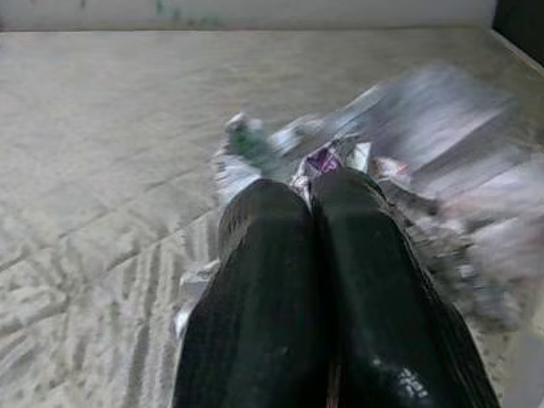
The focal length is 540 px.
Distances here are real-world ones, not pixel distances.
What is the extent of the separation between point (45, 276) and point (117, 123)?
1.158 feet

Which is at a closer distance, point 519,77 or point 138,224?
point 138,224

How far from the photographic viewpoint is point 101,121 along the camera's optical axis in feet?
2.997

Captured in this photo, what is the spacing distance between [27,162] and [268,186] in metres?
0.821

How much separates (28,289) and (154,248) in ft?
0.489

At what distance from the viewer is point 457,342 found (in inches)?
2.54

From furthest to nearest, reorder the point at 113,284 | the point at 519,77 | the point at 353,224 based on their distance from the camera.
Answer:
the point at 519,77 → the point at 113,284 → the point at 353,224

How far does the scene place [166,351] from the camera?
1.819 ft

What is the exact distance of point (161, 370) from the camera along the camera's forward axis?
0.538 m

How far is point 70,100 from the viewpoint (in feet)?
3.185

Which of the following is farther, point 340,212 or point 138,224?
point 138,224

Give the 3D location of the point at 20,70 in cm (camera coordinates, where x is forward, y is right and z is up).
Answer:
(106.3, -51.2, 27.0)

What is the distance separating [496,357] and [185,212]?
40.9 cm

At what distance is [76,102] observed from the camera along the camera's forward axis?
962 millimetres

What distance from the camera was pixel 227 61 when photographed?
1124 millimetres

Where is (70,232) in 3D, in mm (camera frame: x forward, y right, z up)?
(692, -259, -37)

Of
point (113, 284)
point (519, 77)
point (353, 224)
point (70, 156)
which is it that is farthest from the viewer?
point (519, 77)

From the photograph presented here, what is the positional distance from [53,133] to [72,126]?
0.111ft

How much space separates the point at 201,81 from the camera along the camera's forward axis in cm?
104.3

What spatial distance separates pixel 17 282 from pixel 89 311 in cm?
10.4

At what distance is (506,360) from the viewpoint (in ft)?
1.817

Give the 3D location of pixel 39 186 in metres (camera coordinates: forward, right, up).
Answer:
(0.766, -0.335, 0.026)

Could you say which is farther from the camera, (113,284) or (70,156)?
(70,156)
